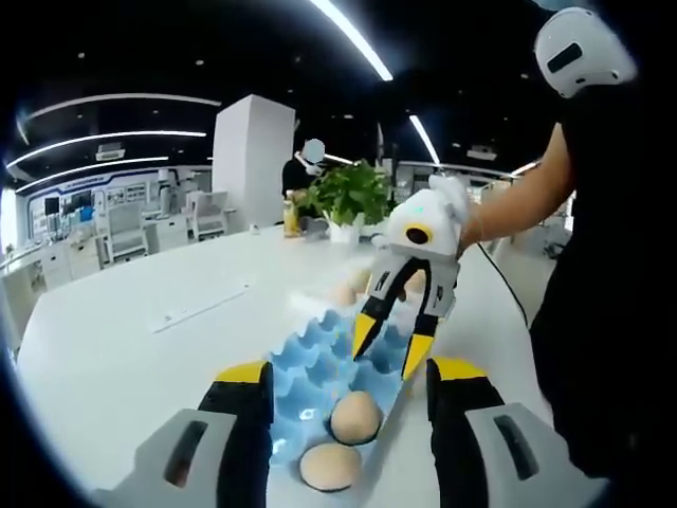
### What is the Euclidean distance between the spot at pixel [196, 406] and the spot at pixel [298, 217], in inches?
35.5 in.

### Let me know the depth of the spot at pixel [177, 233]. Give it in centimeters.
200.1 cm.

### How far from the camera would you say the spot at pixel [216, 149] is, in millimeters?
3069 mm.

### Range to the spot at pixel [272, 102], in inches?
112.5 in.

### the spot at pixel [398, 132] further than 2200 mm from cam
Yes.

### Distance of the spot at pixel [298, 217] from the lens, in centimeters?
99.5 cm.

